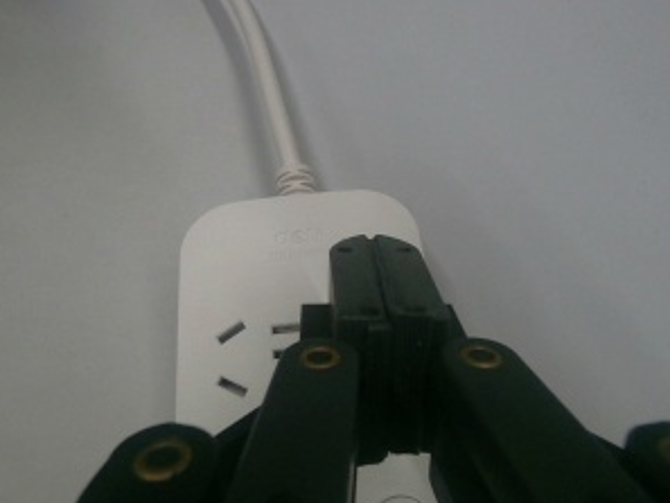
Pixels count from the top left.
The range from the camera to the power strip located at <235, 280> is 132 mm.
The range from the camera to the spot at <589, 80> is 205 mm.
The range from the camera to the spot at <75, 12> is 220 mm.
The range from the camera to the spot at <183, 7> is 222 mm.
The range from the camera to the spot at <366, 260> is 91 mm.
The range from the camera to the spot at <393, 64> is 208 mm.
